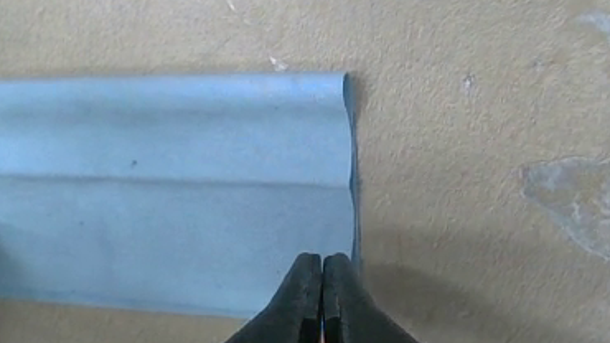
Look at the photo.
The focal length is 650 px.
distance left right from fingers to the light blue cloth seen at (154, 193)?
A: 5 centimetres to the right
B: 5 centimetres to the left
B
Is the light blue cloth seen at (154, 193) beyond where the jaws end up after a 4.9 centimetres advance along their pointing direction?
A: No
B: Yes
A
